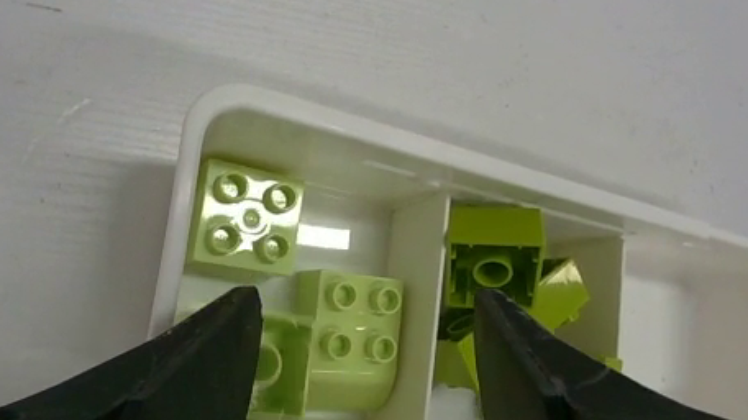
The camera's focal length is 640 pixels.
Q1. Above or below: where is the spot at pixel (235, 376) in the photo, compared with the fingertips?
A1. The spot at pixel (235, 376) appears below the fingertips in the photo.

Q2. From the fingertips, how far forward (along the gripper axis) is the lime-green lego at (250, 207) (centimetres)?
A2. About 4.8 cm.

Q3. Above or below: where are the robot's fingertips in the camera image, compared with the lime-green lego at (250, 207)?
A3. In the camera image, the robot's fingertips are below the lime-green lego at (250, 207).

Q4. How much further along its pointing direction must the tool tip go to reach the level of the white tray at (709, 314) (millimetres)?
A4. Looks like 92 mm.

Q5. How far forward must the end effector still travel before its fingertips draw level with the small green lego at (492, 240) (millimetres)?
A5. Looks like 51 mm.

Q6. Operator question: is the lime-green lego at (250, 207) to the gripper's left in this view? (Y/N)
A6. Y

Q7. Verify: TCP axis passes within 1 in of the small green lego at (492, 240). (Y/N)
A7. N

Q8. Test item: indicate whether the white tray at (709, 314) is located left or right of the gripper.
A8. Right, judging by the image.

